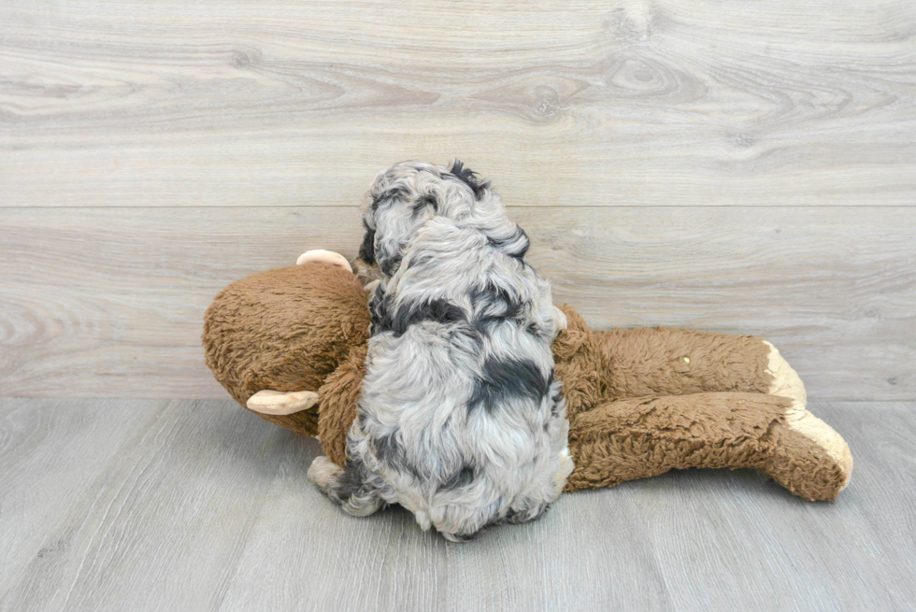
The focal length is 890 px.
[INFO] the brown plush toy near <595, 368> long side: 55.0cm
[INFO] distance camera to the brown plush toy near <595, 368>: 78.4cm
